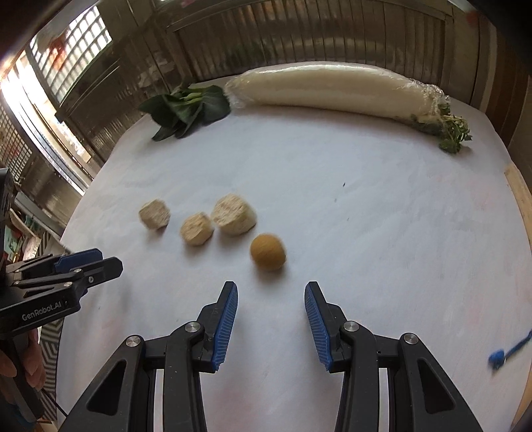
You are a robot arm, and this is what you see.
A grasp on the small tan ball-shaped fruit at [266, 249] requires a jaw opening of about 22 mm.
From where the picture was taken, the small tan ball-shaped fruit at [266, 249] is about 130 mm away.
